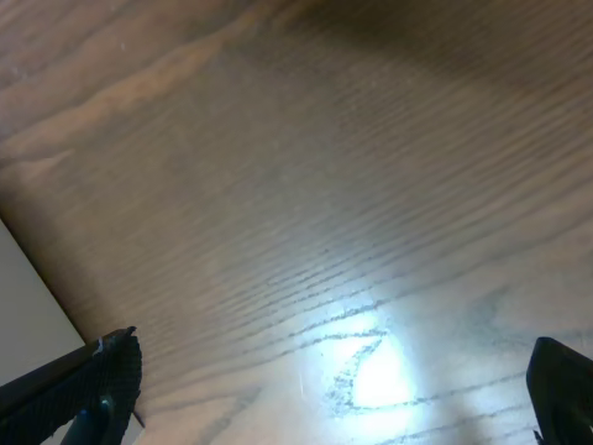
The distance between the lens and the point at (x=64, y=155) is 25.0 centimeters.
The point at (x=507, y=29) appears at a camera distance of 18.7 centimeters.
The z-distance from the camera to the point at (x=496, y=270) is 21.4 centimeters.
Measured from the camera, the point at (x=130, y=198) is 24.7 centimeters away.
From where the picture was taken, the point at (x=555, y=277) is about 20.9 centimeters away.
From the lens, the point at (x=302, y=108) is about 21.6 centimeters away.
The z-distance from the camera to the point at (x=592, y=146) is 19.0 centimeters.
